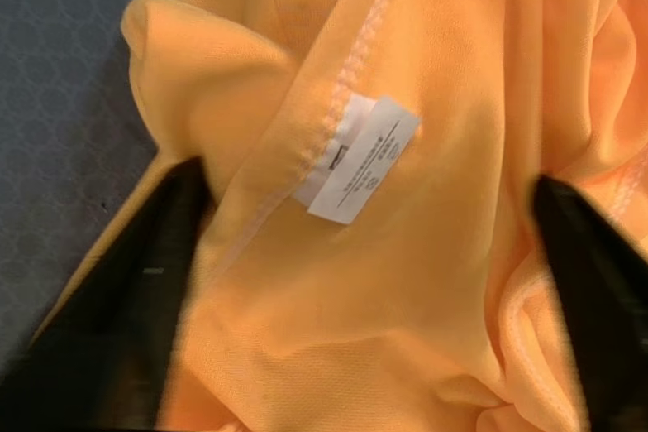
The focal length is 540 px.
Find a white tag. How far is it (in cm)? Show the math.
Pixel: (390, 126)
Edge pixels: (328, 218), (402, 107)
Size in the image = sqrt((402 - 328)**2 + (218 - 107)**2) = 133 px
Physical size ~ 2.6 cm
Distance from the camera = focal length * physical size / size in the image = 540 * 2.6 / 133 = 10.6 cm
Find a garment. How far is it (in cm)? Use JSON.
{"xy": [544, 20], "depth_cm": 11.6}
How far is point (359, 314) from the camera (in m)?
0.121
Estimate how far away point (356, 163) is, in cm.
10.1
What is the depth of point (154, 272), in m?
0.087
